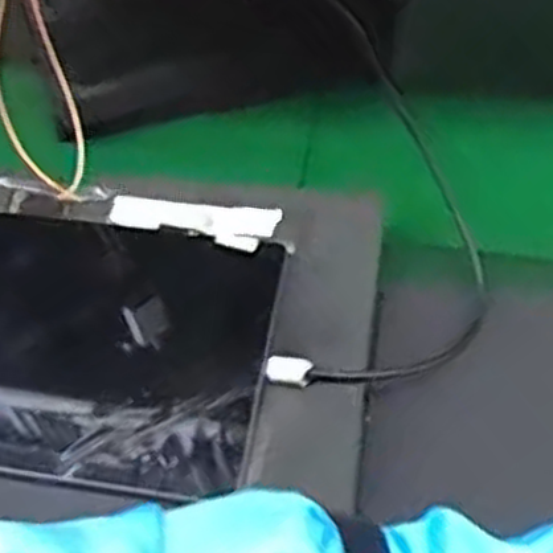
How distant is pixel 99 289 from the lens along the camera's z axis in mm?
576

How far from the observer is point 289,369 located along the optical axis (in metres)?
0.544

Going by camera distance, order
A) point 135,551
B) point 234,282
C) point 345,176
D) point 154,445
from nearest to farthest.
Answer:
point 135,551 < point 154,445 < point 234,282 < point 345,176

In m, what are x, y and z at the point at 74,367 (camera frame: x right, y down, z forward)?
(-0.110, 0.049, 0.548)

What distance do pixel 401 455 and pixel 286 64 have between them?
27.3cm

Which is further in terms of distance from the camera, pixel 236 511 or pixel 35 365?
pixel 35 365

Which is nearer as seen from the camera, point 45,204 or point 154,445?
point 154,445

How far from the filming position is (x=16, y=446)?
52.6cm

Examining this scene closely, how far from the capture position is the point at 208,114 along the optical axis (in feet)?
2.337

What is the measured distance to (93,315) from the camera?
1.856ft

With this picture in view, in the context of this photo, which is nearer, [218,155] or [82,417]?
[82,417]

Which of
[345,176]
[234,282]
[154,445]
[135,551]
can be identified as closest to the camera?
[135,551]

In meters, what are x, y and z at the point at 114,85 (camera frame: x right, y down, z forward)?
(-0.106, -0.124, 0.668)

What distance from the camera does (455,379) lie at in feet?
2.051

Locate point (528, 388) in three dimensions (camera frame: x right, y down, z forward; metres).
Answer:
(0.151, 0.067, 0.619)

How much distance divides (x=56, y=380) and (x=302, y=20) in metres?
0.294

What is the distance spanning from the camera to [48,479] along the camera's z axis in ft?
1.691

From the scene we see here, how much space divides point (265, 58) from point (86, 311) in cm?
23.0

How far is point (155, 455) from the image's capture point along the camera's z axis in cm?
51.6

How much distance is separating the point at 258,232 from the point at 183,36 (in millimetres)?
146

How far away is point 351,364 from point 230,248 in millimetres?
98

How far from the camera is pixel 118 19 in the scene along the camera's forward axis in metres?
0.621

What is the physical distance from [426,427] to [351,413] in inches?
4.36
